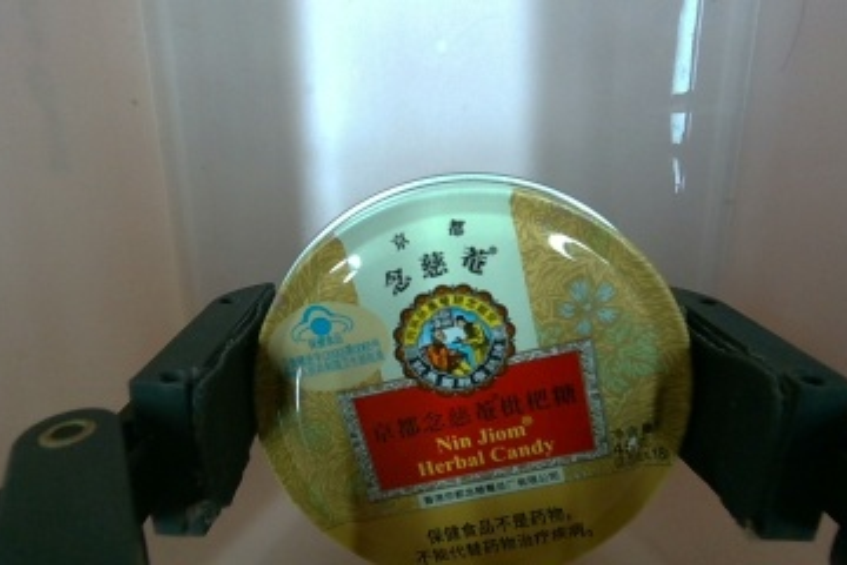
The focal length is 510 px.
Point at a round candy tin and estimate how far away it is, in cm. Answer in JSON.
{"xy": [474, 391], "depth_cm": 6.9}
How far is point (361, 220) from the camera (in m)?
0.065
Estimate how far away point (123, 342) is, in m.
0.145
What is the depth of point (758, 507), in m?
0.065
